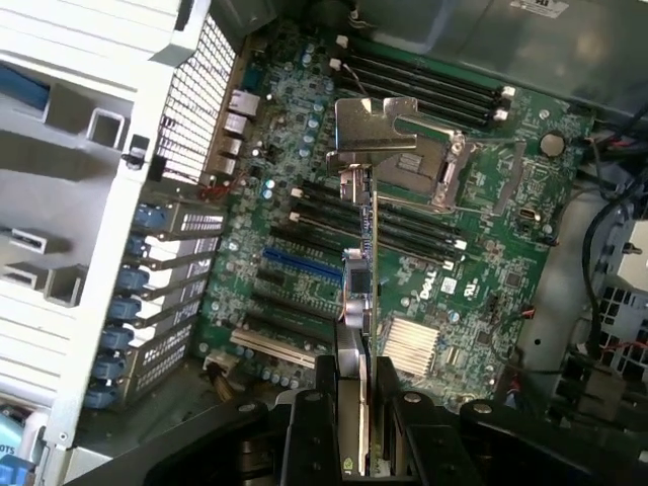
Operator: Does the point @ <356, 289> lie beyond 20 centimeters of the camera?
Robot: no
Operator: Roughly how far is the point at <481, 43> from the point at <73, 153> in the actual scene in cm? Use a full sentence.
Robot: The straight-line distance between the point at <481, 43> and the point at <73, 153> is 37.1 centimeters.
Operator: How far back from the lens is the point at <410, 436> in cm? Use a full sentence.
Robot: Measured from the camera, the point at <410, 436> is 8.6 centimeters away.
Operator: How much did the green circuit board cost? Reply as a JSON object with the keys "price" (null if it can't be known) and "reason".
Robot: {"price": null, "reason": "The photo doesn't show what the board cost."}
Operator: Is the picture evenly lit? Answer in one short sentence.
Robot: No, the left side is much brighter than the rest of the picture.
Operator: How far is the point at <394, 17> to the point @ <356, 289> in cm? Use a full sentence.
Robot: distance from the point at <394, 17> to the point @ <356, 289> is roughly 26.0 centimeters
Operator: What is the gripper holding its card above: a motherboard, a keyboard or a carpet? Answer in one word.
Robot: Motherboard
